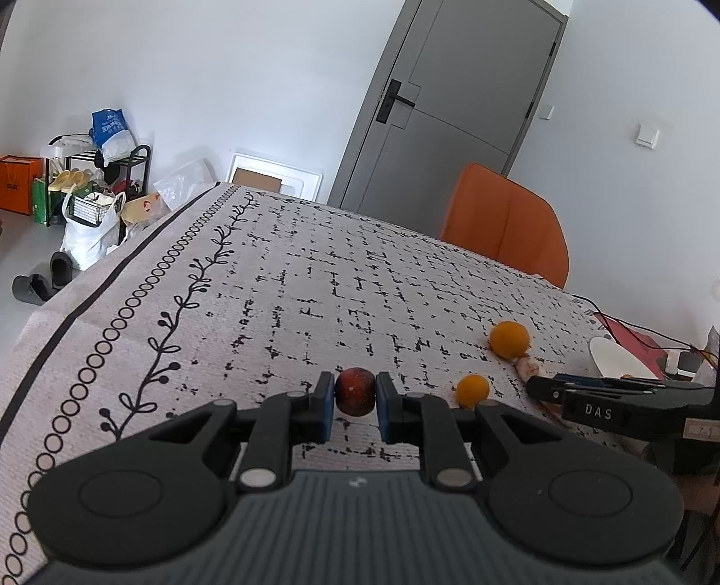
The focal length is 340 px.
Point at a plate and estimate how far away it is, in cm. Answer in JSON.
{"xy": [613, 360], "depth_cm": 32.8}
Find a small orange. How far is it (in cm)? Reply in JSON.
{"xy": [508, 336], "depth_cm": 27.6}
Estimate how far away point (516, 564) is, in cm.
3.5
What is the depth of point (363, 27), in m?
1.193
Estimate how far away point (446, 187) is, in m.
1.678
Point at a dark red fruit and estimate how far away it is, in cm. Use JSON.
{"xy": [353, 386], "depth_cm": 12.9}
